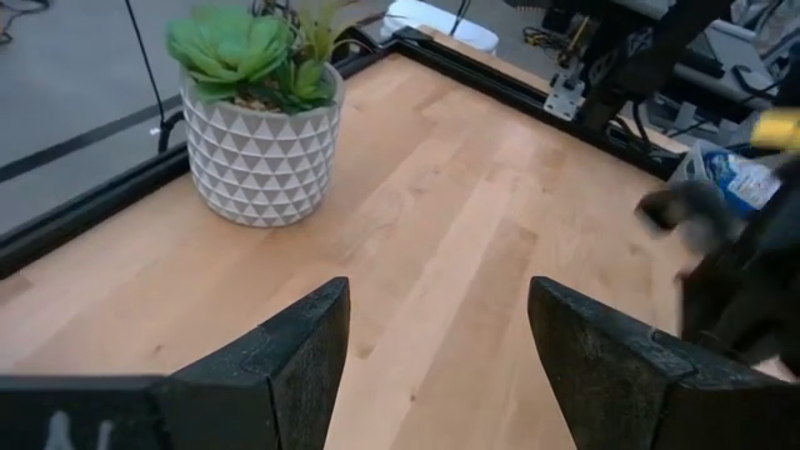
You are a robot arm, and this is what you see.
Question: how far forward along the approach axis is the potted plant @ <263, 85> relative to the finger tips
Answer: 22.4 centimetres.

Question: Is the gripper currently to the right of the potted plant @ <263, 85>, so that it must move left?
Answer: Yep.

